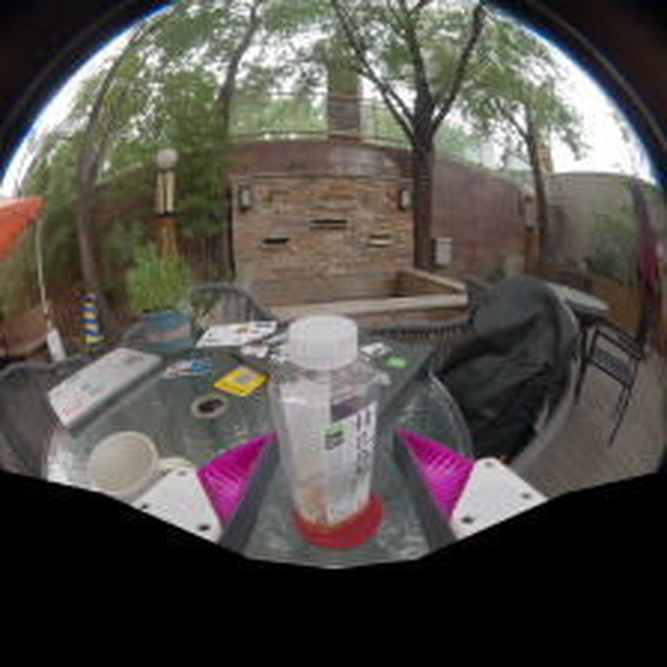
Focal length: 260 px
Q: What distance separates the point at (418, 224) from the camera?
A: The distance from the camera to the point at (418, 224) comes out to 3.42 metres.
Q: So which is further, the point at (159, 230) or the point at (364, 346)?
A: Between the point at (159, 230) and the point at (364, 346), the greater distance from the camera belongs to the point at (159, 230).
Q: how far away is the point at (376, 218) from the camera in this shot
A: From the viewpoint of this photo, the point at (376, 218) is 3.33 metres away.
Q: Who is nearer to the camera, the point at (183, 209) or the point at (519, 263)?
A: The point at (183, 209) and the point at (519, 263) differ in depth, and the closer of them is the point at (183, 209).
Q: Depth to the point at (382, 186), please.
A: The point at (382, 186) has a depth from the camera of 3.19 metres.
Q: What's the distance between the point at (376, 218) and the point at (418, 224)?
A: distance from the point at (376, 218) to the point at (418, 224) is roughly 0.64 metres
